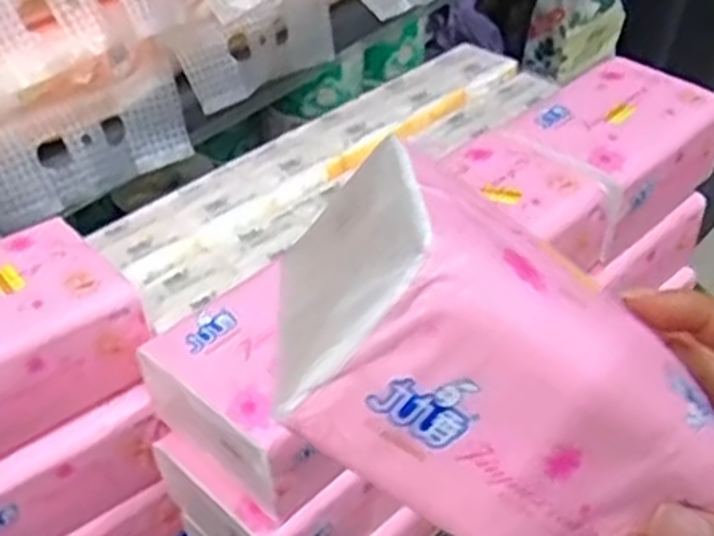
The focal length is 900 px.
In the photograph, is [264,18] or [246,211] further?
[264,18]

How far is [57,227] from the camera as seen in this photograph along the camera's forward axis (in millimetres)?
472

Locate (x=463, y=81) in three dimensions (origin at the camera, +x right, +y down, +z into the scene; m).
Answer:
(0.073, -0.123, 0.612)

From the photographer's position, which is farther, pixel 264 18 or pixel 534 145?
pixel 264 18

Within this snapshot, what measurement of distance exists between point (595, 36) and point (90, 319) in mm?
983

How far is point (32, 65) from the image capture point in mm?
572

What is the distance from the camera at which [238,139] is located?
1.000 m

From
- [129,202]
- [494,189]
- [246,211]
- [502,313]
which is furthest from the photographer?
[129,202]

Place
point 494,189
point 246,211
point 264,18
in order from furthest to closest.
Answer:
point 264,18
point 246,211
point 494,189

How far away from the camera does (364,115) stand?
58.1 cm

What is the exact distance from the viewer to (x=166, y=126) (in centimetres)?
66.1

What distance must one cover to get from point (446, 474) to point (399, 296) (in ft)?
0.155

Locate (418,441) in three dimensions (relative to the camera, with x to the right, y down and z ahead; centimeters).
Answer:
(1.4, 4.0, 20.3)

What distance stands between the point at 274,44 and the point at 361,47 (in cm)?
19.5

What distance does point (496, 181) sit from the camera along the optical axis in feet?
1.555

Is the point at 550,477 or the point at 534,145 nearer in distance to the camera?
the point at 550,477

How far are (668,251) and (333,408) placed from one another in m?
0.415

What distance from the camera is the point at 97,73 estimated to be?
2.017 feet

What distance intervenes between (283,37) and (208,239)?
27.0 cm

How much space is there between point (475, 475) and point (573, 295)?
51 mm

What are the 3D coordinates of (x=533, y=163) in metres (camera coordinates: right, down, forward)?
(0.095, -0.055, 0.485)

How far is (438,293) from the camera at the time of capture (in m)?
0.189

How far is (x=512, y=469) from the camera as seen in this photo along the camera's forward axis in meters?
0.208
